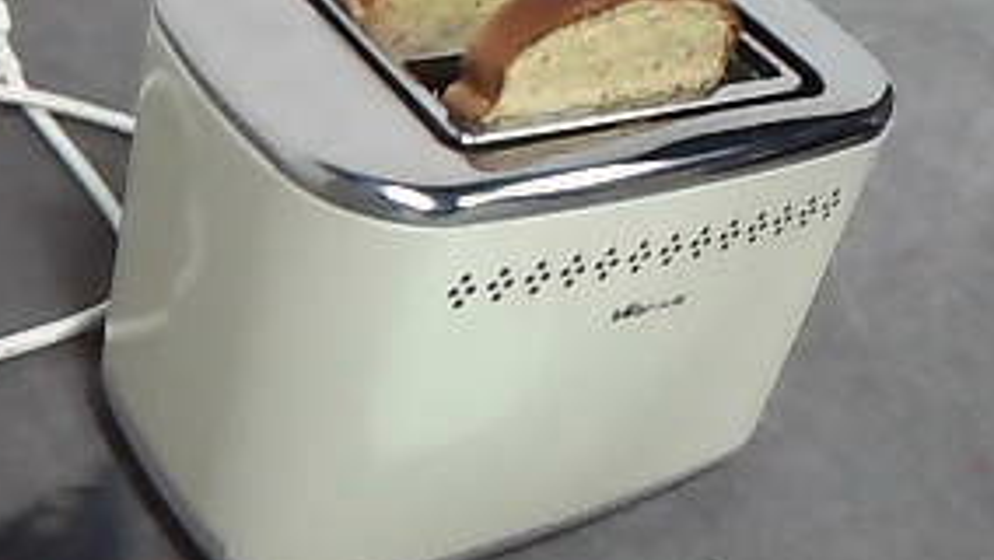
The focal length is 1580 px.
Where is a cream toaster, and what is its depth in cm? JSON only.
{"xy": [414, 341], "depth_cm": 46.4}
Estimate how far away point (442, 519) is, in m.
0.530
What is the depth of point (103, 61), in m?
0.780
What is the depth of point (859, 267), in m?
0.807
